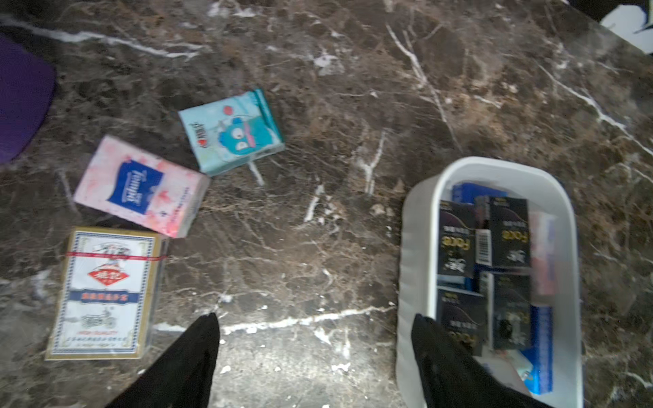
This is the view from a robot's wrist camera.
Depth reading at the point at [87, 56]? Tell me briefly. I'd estimate 197 mm.
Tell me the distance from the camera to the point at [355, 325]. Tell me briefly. 231 mm.
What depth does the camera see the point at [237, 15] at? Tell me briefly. The camera is 231 mm from the point at [237, 15].
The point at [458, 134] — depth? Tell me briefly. Around 282 mm.
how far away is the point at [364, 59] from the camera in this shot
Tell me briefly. Depth: 261 mm.
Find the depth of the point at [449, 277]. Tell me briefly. Around 225 mm.
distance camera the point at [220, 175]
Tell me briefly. Looks like 214 mm.
